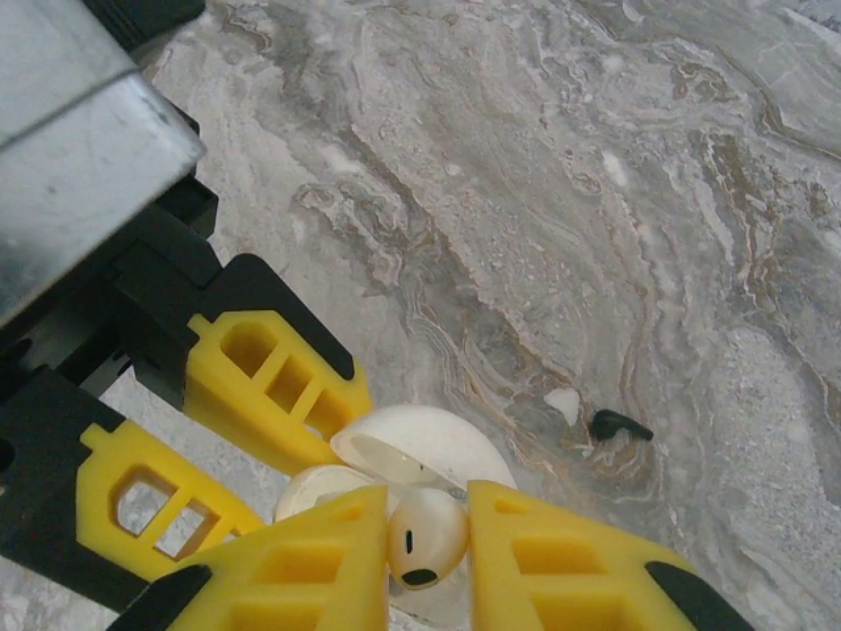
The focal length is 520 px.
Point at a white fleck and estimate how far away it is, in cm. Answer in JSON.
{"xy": [563, 404], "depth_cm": 28.8}
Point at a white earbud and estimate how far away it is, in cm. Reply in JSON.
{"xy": [427, 539], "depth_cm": 8.0}
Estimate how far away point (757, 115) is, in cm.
38.5
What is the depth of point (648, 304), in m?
0.315
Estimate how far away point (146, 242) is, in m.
0.104
